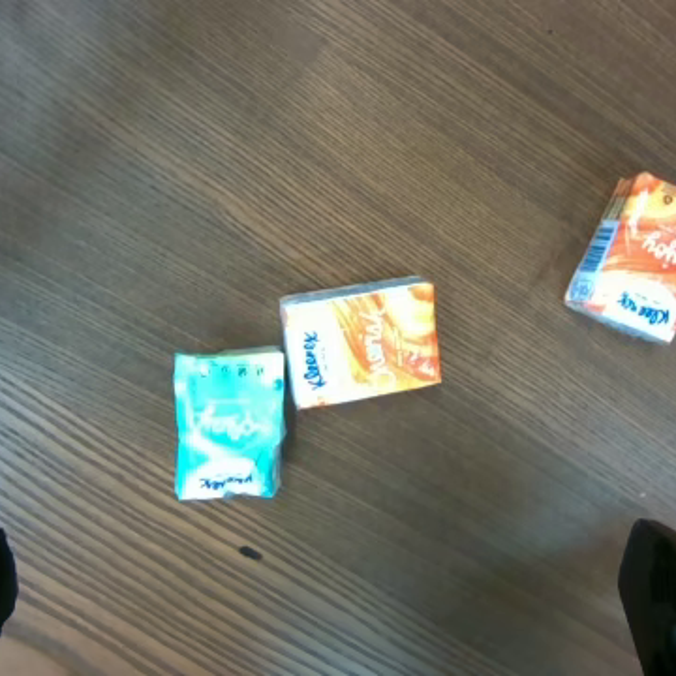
If the image were rotated 180 degrees, which side of the barcode located at (603,237) would the packet located at (231,382) be on, left or right?
1. left 2. right
2

To drag the small orange carton located at (652,246) away from the centre of the photo, which way should it be pulled, left or right?
1. right 2. left
1

If the barcode located at (603,237) slides right in the image, does the sideways gap between it and the packet located at (231,382) get smaller?
1. yes 2. no
2

Does a band rising from the image's bottom edge touch the packet located at (231,382) before it touches the barcode located at (603,237)?
1. yes 2. no
1

